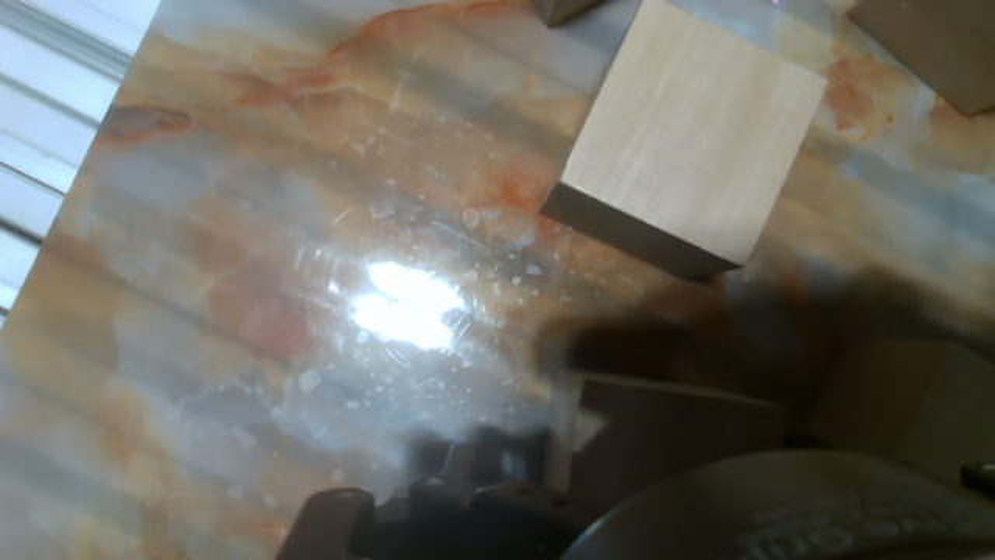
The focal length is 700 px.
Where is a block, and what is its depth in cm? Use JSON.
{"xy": [695, 125], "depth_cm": 20.2}
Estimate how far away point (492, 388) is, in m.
0.252
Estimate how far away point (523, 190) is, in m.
0.257
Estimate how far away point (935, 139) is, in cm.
26.6
